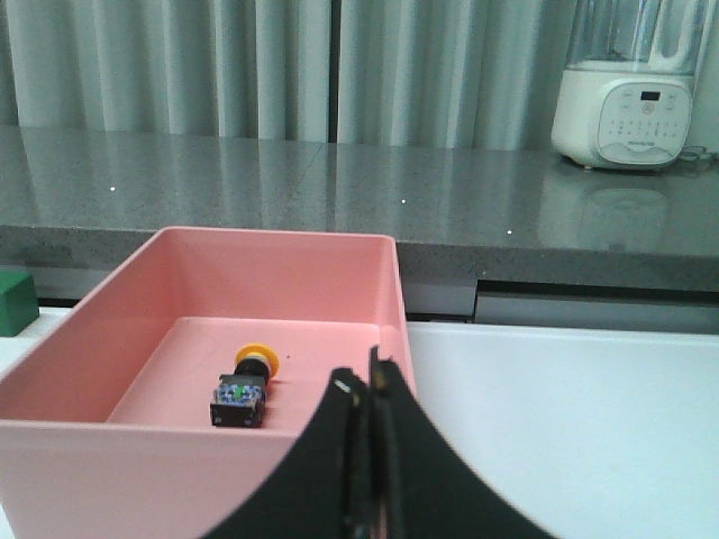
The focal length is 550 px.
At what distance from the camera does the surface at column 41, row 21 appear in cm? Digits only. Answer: 111.5
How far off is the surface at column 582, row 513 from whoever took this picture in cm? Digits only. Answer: 37.3
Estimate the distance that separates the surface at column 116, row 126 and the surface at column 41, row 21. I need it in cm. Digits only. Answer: 23.9
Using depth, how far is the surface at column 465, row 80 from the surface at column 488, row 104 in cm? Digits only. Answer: 9.1
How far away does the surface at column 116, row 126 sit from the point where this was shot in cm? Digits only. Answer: 117.2
